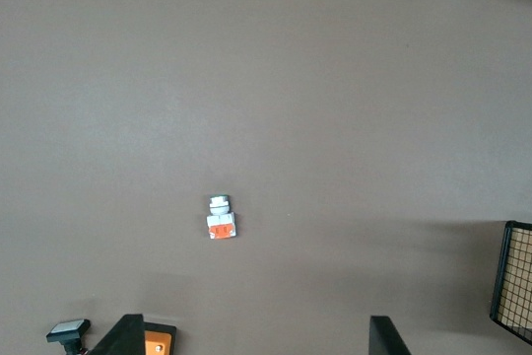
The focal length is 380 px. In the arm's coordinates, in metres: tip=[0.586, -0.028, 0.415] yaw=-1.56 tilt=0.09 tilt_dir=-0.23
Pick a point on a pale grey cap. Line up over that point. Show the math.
Pale grey cap: pixel (221, 219)
Spot straight below the gripper: (269, 232)
Offset right in the image ≈ -0.070 m
Offset up in the image ≈ 0.024 m
Image right, in the arm's axes = (cos(yaw), sin(yaw)) = (cos(-1.56), sin(-1.56)) = (0.011, -1.000)
Image up, in the arm's axes = (-sin(yaw), cos(yaw)) = (1.000, 0.011)
Move = offset right × image right + offset up × image up = -0.070 × (0.011, -1.000) + 0.024 × (1.000, 0.011) = (0.023, 0.070) m
Goal = tip + move = (0.586, -0.028) + (0.023, 0.070) = (0.609, 0.042) m
Distance to move = √(0.023² + 0.070²) = 0.074 m
Lined up before moving (within 0.02 m)? 0.074 ≥ 0.02, so no
